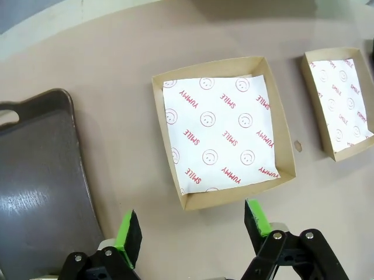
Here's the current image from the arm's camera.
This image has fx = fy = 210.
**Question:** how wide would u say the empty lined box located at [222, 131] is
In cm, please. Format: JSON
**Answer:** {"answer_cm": 13.8}

